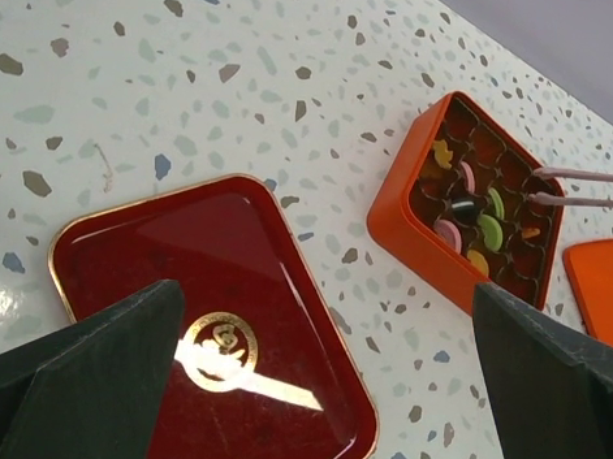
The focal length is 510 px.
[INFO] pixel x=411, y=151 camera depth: 48.6 cm
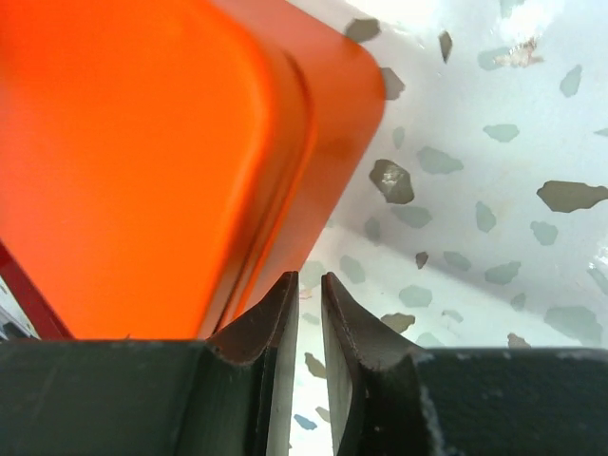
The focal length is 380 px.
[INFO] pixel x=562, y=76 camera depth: 11.2 cm
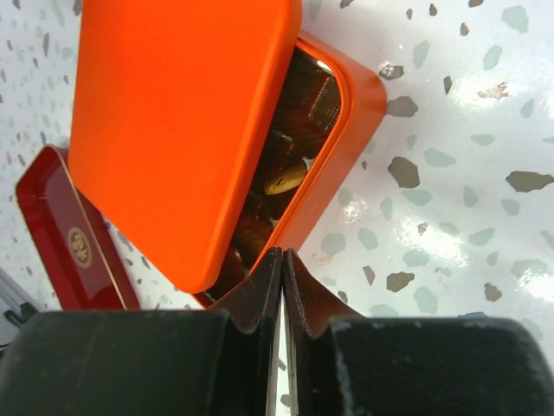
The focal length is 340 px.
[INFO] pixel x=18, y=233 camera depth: 55.2 cm
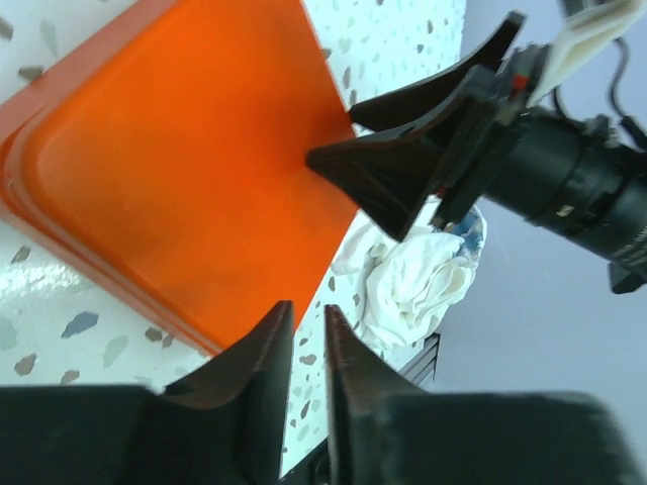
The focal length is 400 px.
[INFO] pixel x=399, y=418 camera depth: 3.2 cm
